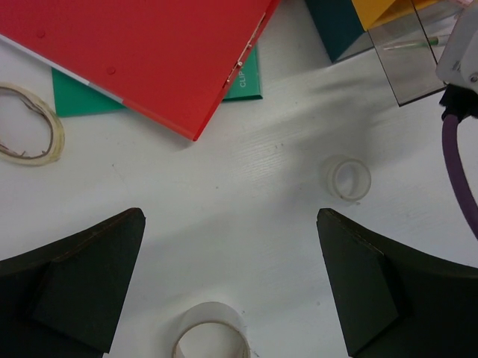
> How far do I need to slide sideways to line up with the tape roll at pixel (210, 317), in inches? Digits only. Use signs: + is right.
-1.1
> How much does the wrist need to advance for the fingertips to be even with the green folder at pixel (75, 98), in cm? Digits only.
20.1
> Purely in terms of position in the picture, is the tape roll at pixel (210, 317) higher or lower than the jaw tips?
lower
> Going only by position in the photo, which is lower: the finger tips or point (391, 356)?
point (391, 356)
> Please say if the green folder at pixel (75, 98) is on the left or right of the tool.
left
